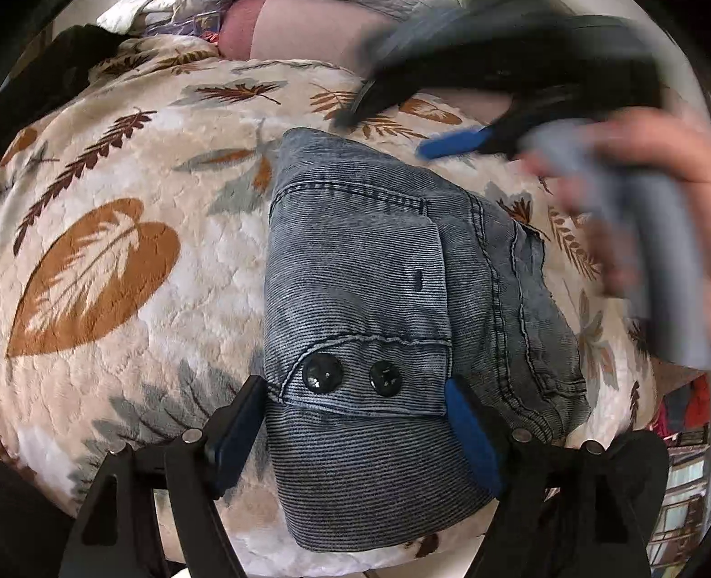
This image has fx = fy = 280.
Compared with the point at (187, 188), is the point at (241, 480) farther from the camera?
nope
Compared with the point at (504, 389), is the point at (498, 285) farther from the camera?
yep
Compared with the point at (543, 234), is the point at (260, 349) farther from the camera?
nope
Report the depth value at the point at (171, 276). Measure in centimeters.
around 13.1 cm
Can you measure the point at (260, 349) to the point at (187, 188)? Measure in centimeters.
around 13.5 cm
